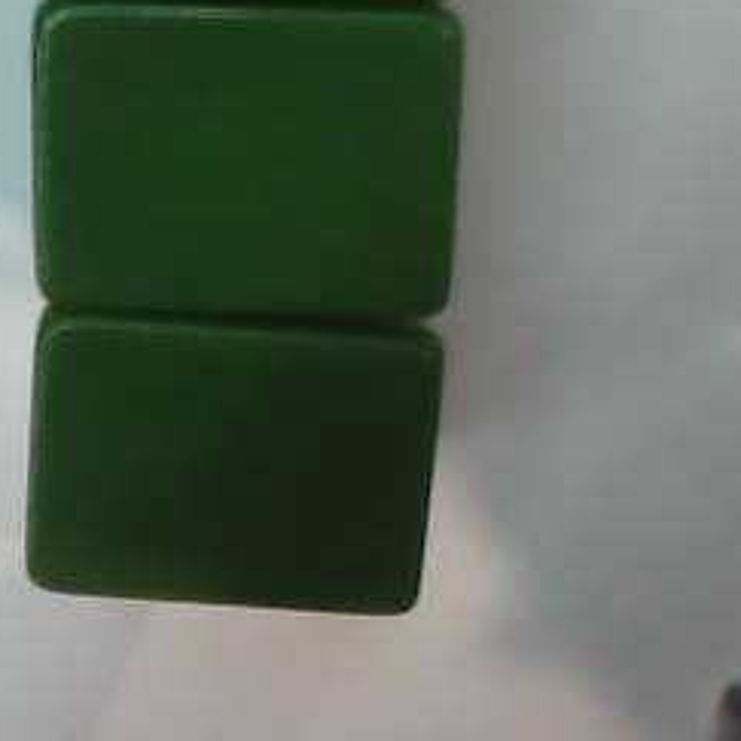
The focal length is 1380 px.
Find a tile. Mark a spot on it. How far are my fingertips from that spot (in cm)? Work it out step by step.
Where the fingertips would meet: at (210, 738), depth ≈ 9.5 cm
Tile: at (214, 461), depth ≈ 15.0 cm
Forward = object depth - fingertip depth = 15.0 - 9.5 = 5.5 cm
Right of the fingertips ≈ -0.5 cm
Down from the fingertips ≈ -0.8 cm
Distance = sqrt(forward^2 + right^2 + down^2) = sqrt(5.5^2 + (-0.5)^2 + (-0.8)^2) = 5.6 cm
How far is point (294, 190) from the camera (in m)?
0.14
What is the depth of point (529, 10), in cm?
18.3
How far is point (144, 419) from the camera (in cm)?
14.8
